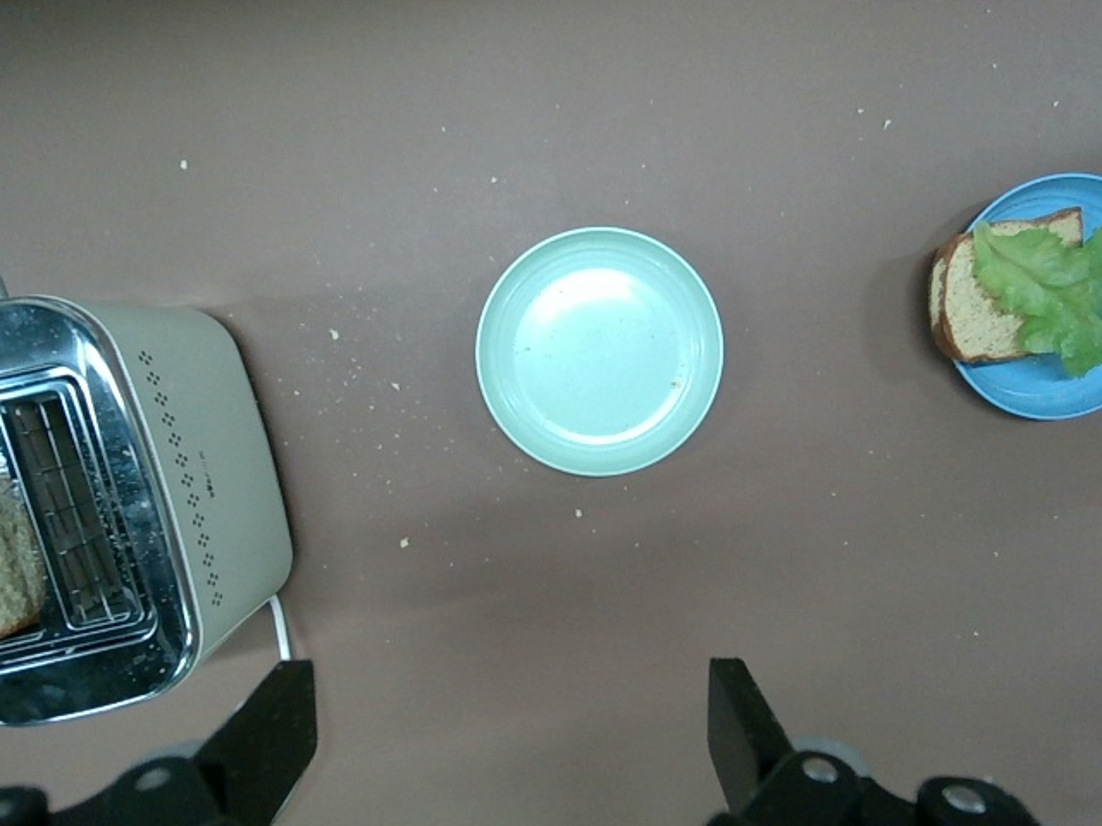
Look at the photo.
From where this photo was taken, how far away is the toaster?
roughly 0.382m
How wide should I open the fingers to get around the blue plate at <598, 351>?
roughly 0.199m
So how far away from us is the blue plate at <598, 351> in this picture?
roughly 0.556m
